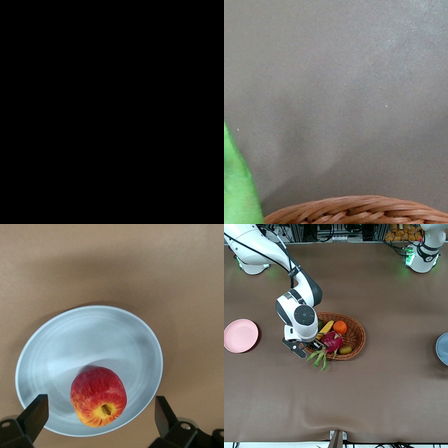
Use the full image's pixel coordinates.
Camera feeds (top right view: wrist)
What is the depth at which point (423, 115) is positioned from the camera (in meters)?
0.245

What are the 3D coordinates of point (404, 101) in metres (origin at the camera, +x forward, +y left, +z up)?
(0.246, -0.053, 0.008)

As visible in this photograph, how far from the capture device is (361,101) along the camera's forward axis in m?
0.247

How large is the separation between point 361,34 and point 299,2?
5.1 centimetres

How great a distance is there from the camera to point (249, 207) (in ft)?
0.458

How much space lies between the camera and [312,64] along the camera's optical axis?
9.81 inches

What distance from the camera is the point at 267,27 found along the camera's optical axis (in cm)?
25.1

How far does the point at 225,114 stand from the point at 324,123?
7.2 cm

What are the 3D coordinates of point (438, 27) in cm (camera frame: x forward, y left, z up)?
(24.7, -8.0, 6.6)

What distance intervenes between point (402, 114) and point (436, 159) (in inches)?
1.76

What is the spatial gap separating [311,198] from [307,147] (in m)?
0.039

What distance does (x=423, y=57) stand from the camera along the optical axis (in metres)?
0.247

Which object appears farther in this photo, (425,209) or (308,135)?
(308,135)

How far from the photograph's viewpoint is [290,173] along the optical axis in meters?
0.248

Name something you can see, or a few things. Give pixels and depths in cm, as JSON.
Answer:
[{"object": "wicker basket", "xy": [390, 212], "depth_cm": 18.1}]

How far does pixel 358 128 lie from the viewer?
247mm

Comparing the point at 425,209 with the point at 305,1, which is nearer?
the point at 425,209
